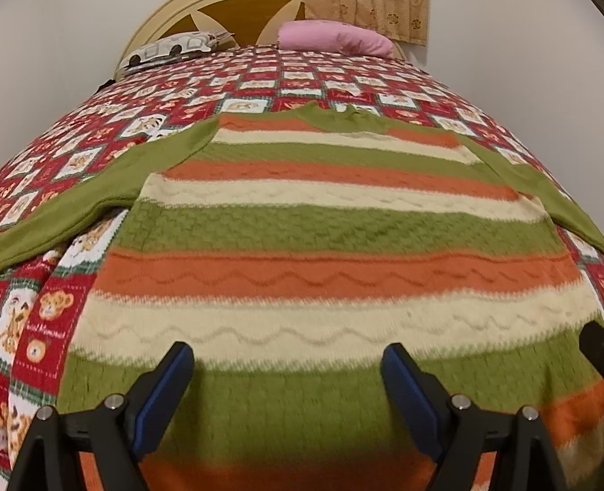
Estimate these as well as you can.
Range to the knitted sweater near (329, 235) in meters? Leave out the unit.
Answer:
0.177
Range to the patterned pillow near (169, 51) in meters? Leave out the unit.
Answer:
1.039
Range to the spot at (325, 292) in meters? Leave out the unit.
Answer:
0.148
